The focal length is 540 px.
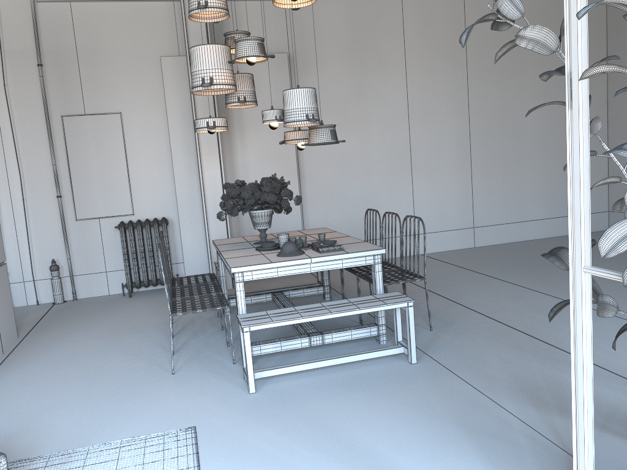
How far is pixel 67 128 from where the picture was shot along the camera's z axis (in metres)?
6.85

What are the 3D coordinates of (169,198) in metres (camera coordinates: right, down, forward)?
(-1.92, -0.49, 7.26)

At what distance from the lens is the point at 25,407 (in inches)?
148

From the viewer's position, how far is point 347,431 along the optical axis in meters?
3.06

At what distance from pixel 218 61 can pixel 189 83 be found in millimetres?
1942

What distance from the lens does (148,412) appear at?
11.5ft

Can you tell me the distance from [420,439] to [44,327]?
4515 mm

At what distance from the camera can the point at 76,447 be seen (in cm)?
313

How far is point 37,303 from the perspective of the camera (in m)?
6.93

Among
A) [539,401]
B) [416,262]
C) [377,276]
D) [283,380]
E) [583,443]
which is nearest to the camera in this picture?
[583,443]

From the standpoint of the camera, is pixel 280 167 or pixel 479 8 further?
pixel 479 8

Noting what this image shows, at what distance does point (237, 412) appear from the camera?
3414 millimetres

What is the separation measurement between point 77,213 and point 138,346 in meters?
2.83

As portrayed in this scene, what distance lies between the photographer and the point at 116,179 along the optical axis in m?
7.06

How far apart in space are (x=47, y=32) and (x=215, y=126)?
311 cm

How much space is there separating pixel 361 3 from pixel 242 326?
5.71m

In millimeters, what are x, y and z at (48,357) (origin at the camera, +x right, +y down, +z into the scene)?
(-2339, 1084, 4796)

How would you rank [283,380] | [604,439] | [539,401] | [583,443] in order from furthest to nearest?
[283,380], [539,401], [604,439], [583,443]

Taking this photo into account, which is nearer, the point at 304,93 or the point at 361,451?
the point at 361,451

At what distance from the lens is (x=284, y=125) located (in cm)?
451

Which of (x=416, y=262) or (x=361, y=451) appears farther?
(x=416, y=262)

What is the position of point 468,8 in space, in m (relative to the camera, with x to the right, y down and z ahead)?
(2.29, -3.36, 8.06)

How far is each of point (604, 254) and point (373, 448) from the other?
77.4 inches
